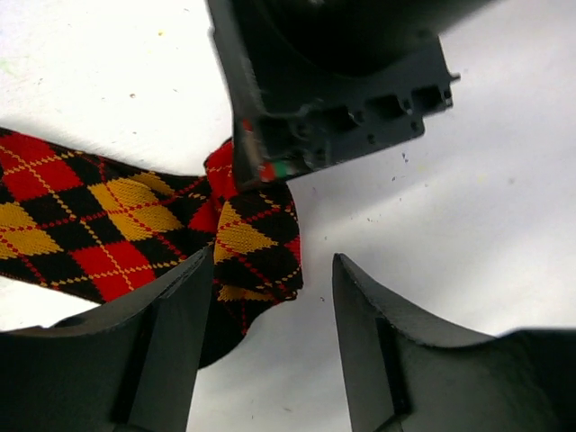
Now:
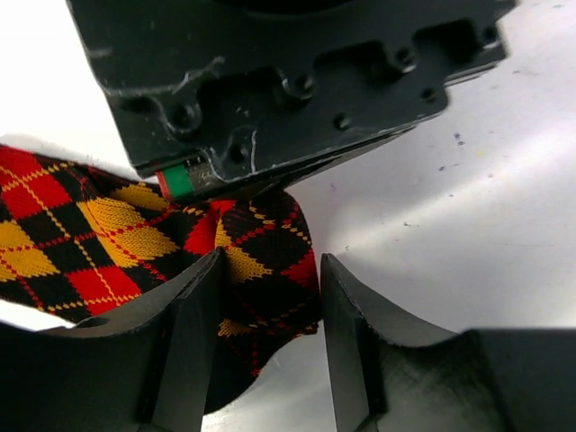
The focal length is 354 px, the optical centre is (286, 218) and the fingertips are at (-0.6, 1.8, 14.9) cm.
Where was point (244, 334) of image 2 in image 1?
[237, 300]
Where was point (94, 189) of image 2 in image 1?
[113, 172]
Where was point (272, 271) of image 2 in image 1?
[277, 243]
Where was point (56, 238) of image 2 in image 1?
[60, 219]
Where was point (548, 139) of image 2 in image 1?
[462, 159]
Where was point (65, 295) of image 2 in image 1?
[69, 271]
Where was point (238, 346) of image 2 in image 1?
[233, 310]
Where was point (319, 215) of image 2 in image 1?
[303, 209]
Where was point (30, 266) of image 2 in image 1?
[32, 245]
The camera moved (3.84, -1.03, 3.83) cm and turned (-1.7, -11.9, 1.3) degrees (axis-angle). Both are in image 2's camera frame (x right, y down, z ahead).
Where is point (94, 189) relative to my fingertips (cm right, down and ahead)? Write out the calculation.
In image 1: (113, 172)
Lens distortion: small
Corrected for the turn = (113, 172) rotated by (1.7, 11.9, -1.3) degrees = (195, 168)
Disparity in x = 195 - 94 = 101 px
Pixels from centre = 195 - 286 = -91 px
Depth = (focal length * move right - pixels from centre * move ahead) / disparity = (354 * 3.84 - (-91) * 3.83) / 101 = (1359.36 - (-348.53)) / 101 = 1707.89 / 101 = 16.9 cm
Right of the camera = (x - centre x) * depth / focal length = (94 - 286) * 16.9 / 354 = -9.2 cm
Down from the camera = (y - centre y) * depth / focal length = (189 - 218) * 16.9 / 354 = -1.4 cm
Offset = (right, down, depth) - fingertips = (-9.2, -1.4, 16.9) - (-0.6, 1.8, 14.9) = (-8.6, -3.2, 2.0) cm
If I closed now, would that point be between the fingertips? no
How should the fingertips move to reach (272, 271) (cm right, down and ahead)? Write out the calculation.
In image 1: (277, 243)
Lens distortion: small
Corrected for the turn = (277, 243) rotated by (1.7, 11.9, -1.3) degrees = (352, 232)
Disparity in x = 352 - 272 = 80 px
Pixels from centre = 352 - 286 = 66 px
Depth = (focal length * move right - pixels from centre * move ahead) / disparity = (354 * 3.84 - 66 * 3.83) / 80 = (1359.36 - 252.78) / 80 = 1106.58 / 80 = 13.8 cm
Right of the camera = (x - centre x) * depth / focal length = (272 - 286) * 13.8 / 354 = -0.5 cm
Down from the camera = (y - centre y) * depth / focal length = (271 - 218) * 13.8 / 354 = 2.1 cm
Offset = (right, down, depth) - fingertips = (-0.5, 2.1, 13.8) - (-0.6, 1.8, 14.9) = (0.1, 0.3, -1.1) cm
If I closed now, would that point be between the fingertips? yes
